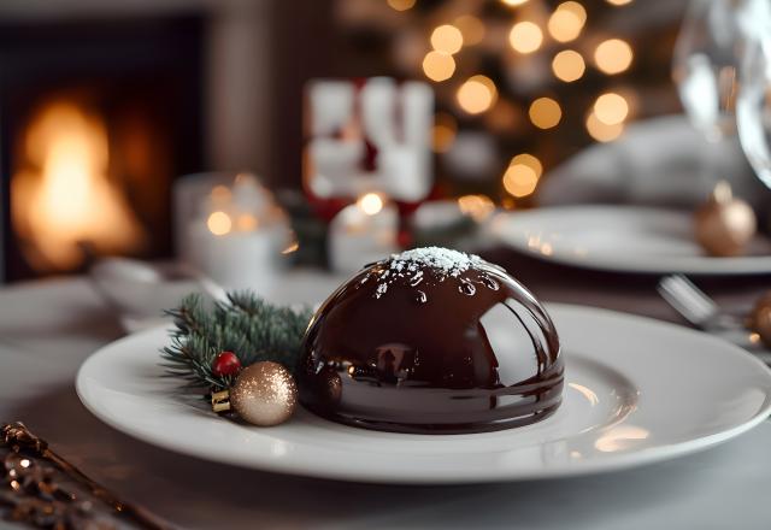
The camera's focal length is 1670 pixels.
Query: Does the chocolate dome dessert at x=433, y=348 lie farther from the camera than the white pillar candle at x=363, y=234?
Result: No.
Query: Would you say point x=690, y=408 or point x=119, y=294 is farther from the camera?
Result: Point x=119, y=294.
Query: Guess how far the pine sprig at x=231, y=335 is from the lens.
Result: 69.4 cm.
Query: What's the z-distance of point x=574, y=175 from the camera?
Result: 126.4 cm.
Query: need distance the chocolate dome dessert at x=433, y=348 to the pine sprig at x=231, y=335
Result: 9.5 cm.
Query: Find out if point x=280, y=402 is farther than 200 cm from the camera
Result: No.
